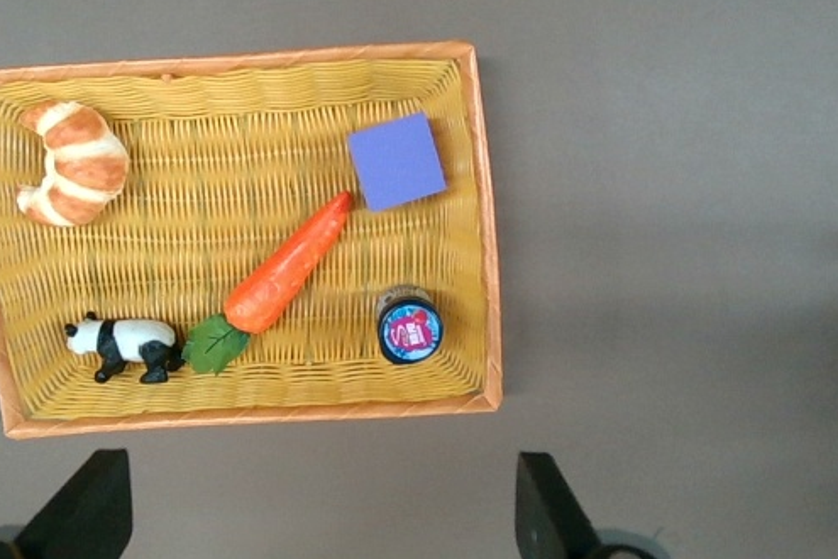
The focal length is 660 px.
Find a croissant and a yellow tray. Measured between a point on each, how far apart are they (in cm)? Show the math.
Croissant: at (85, 154), depth ~ 50.1 cm
Yellow tray: at (236, 138), depth ~ 54.8 cm
Offset across the image ~ 10.9 cm
Depth offset = 54.8 - 50.1 = 4.7 cm
Straight-line distance = sqrt(offset across the image**2 + depth offset**2) = sqrt(10.9**2 + 4.7**2) = 11.9 cm
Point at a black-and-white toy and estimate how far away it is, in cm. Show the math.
Position in the image: (124, 341)
Edge pixels: (67, 346), (179, 350)
Size in pixels = sqrt((179 - 67)**2 + (350 - 346)**2) = 112 px
Real size ~ 9.1 cm
Distance from the camera = focal length * real size / size in pixels = 660 * 9.1 / 112 = 53.6 cm
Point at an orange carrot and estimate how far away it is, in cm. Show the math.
Position in the image: (263, 295)
Edge pixels: (234, 325), (349, 210)
Size in pixels = sqrt((349 - 234)**2 + (325 - 210)**2) = 163 px
Real size ~ 13.1 cm
Distance from the camera = focal length * real size / size in pixels = 660 * 13.1 / 163 = 53.0 cm
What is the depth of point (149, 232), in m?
0.554
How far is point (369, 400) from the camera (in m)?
0.520
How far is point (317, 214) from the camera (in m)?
0.530
